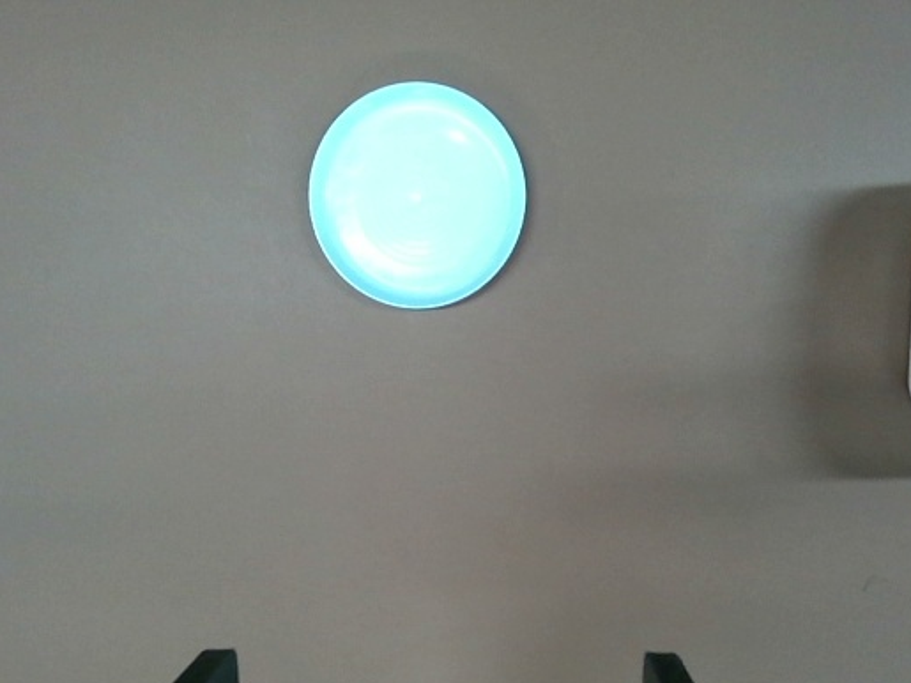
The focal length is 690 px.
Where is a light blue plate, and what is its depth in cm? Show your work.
Position in the image: (416, 181)
Opposite edges: (339, 116), (495, 273)
Apparent span = √((495 - 339)² + (273 - 116)²) = 221 px
Real span ≈ 18.4 cm
Distance = focal length × real span / apparent span = 690 × 18.4 / 221 = 57.4 cm
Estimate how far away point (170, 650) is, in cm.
68.5
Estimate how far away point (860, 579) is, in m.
0.648
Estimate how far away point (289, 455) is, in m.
0.645
